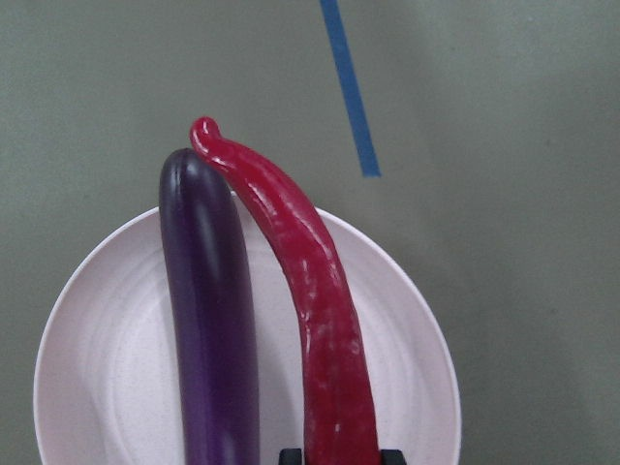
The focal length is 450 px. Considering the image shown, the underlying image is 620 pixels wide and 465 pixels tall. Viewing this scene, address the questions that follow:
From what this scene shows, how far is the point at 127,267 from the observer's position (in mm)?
252

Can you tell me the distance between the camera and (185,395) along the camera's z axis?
0.216 m

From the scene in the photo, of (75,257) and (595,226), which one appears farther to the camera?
(75,257)

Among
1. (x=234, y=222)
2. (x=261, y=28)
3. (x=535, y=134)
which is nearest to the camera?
(x=234, y=222)

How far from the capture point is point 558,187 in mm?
243

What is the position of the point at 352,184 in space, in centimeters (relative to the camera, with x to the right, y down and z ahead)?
(2.4, -2.9, 25.7)

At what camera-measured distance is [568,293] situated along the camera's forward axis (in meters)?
0.239

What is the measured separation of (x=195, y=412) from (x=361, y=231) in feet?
0.415

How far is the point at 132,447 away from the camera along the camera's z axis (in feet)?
0.850

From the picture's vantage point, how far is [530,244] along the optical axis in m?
0.243

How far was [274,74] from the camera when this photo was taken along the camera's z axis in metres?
0.268

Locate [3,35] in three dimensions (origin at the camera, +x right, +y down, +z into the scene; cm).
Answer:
(-20.2, -13.2, 29.4)

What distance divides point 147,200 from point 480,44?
21.4cm

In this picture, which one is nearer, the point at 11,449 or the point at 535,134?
the point at 535,134

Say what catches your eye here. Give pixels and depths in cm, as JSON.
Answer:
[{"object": "eggplant", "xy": [207, 311], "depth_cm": 21.1}, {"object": "pink plate", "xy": [106, 358], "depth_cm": 26.0}, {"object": "chili pepper", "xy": [319, 290], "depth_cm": 14.6}]

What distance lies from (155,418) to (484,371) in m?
0.186

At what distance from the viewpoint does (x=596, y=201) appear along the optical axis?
0.241 m

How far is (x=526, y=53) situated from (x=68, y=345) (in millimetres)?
303
